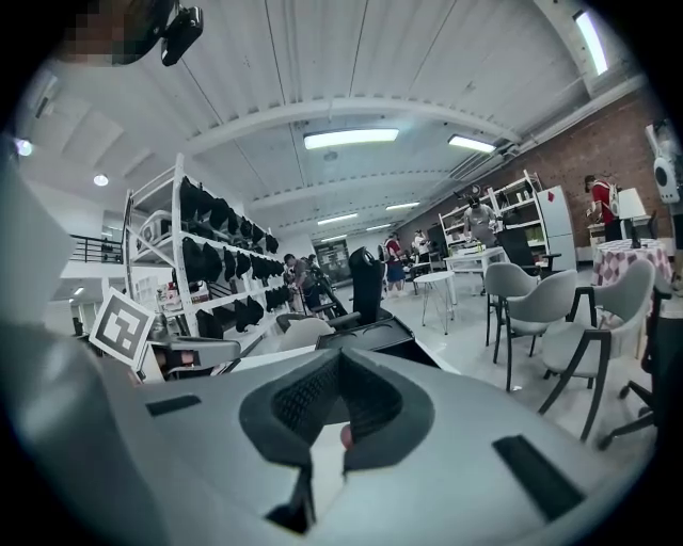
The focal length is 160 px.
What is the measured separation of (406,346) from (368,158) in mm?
3169

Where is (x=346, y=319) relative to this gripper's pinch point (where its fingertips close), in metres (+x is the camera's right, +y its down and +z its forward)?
(0.040, 0.229, 0.792)

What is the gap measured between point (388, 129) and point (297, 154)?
1.346m

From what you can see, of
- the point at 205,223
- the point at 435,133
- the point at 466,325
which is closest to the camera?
the point at 205,223

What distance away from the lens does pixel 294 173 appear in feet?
8.270

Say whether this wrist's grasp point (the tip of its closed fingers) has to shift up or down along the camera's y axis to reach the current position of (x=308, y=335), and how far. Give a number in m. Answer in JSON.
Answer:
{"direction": "down", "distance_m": 0.315}

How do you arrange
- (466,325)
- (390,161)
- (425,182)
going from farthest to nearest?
(425,182) → (390,161) → (466,325)

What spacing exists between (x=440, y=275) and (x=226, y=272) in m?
2.152

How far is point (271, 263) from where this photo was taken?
1997 millimetres

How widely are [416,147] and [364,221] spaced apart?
258.1cm

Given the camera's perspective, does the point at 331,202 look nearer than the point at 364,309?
No

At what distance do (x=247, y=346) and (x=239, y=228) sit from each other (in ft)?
3.619

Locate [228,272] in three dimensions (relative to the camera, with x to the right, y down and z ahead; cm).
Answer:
(-80.0, 1.5, 102.2)

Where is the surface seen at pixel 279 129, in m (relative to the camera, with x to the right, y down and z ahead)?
(-0.748, -1.719, 1.519)

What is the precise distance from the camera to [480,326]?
140.5cm

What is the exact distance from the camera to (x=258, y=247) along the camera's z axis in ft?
6.679

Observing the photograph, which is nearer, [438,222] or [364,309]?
[364,309]

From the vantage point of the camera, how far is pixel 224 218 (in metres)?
1.062

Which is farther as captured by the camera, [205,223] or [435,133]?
[435,133]

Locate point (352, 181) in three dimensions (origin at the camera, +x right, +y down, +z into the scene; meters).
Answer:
(0.262, -1.904, 3.197)

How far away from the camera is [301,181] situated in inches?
112.86

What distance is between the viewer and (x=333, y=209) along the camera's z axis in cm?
459.0

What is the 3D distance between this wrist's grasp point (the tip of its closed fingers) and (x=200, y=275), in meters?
1.006

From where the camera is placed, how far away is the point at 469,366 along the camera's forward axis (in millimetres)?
985

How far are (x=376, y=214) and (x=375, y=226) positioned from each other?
0.361m

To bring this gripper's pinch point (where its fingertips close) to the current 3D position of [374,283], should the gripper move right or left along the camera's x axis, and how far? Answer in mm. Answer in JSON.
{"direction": "right", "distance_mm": 238}

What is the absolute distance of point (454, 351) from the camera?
1236mm
